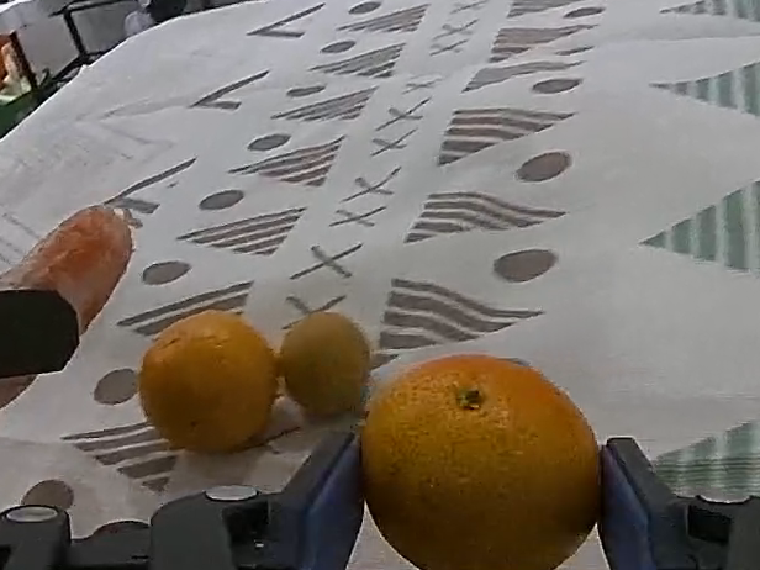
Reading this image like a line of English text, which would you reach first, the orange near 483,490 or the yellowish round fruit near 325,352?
The yellowish round fruit.
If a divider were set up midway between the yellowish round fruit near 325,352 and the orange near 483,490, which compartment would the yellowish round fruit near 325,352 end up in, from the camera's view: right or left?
Left.
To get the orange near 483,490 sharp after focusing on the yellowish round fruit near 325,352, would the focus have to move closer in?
Yes.
